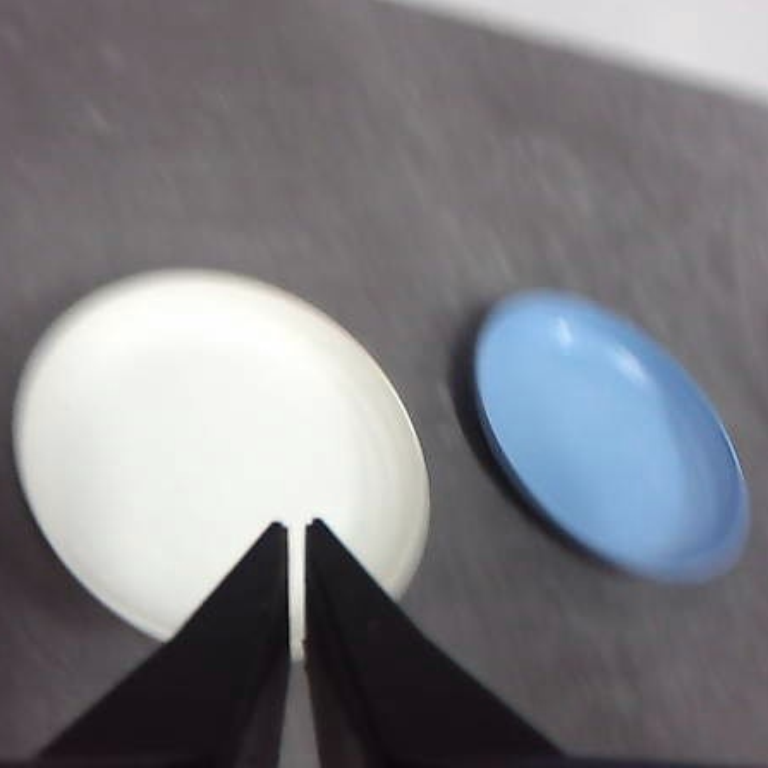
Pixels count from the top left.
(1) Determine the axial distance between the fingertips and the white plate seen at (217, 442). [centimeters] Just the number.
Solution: 24.7
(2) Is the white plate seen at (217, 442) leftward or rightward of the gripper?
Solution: left
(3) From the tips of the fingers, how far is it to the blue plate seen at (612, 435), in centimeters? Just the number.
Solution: 44.2
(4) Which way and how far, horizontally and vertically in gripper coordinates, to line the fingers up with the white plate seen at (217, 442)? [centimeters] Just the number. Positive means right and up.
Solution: (-4.2, -10.7)
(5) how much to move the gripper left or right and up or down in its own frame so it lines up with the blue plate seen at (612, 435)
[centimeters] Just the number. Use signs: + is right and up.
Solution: (20.5, -15.7)
